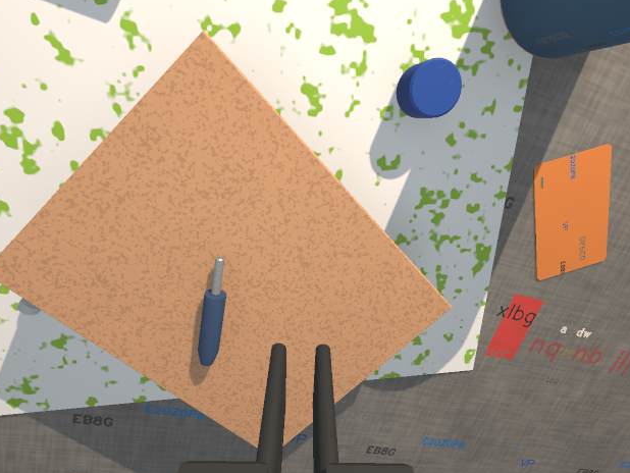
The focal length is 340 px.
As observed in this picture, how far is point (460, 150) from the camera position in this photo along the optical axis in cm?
20.7

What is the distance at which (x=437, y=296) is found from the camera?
17.7cm

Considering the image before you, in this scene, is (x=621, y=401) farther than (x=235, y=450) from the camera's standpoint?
Yes

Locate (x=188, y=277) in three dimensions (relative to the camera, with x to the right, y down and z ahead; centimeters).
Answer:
(-5.8, 1.9, 15.5)

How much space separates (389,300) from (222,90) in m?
0.124

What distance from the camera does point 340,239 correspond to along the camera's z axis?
0.159 meters

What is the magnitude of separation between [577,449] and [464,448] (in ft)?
0.388

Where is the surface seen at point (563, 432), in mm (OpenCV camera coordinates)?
(225, 178, 307)

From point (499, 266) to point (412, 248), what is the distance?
0.227 ft

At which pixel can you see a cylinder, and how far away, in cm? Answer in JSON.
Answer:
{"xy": [429, 89], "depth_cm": 17.3}

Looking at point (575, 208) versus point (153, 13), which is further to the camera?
point (575, 208)

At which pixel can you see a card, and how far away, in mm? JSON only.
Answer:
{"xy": [572, 211], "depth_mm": 233}

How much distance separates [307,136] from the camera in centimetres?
19.2

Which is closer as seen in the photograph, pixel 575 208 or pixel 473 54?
pixel 473 54

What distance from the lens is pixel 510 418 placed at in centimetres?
29.2

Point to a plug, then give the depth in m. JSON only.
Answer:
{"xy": [212, 317], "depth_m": 0.152}

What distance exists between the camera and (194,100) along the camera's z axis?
0.132 metres

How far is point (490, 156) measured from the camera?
21.1cm

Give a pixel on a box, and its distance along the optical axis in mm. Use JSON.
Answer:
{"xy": [202, 207], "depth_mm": 146}

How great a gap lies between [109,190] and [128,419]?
0.613ft

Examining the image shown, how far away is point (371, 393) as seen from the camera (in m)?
0.262
